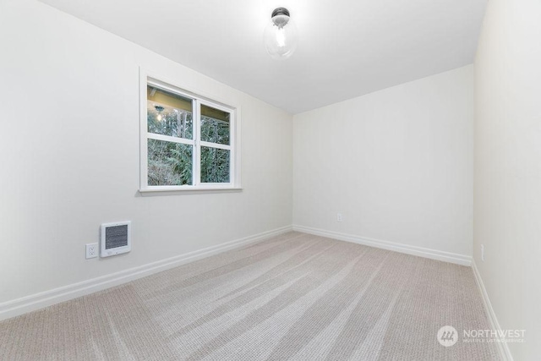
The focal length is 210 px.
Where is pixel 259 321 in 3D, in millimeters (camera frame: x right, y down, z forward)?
(-70, 936, 1396)

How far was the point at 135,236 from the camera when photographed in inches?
79.6

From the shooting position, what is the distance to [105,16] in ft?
5.53

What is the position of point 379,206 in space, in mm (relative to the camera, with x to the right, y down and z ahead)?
(1539, 368, 2961)

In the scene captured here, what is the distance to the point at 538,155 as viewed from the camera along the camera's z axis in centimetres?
81

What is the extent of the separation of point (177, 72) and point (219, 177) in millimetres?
1318

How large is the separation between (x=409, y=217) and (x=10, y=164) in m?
3.84

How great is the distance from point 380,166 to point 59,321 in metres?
3.52

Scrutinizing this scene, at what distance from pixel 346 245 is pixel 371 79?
88.9 inches

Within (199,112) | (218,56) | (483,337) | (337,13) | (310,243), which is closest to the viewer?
(483,337)

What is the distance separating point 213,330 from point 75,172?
1.62 meters

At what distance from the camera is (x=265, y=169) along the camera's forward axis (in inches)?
133

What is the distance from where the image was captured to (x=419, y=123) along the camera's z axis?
265 cm

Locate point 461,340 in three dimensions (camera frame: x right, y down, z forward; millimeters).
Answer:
(1124, 938, 1236)

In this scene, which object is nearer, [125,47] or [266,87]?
[125,47]

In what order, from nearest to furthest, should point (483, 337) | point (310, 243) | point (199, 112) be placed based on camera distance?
point (483, 337) < point (199, 112) < point (310, 243)

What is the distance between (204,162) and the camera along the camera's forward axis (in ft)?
8.84

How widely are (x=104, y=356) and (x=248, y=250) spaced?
1799 mm

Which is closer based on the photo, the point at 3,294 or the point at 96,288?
the point at 3,294

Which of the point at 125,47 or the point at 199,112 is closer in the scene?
the point at 125,47

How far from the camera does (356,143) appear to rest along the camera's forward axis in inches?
126

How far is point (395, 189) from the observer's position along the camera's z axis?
284 cm

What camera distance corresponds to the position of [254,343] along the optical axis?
47.6 inches
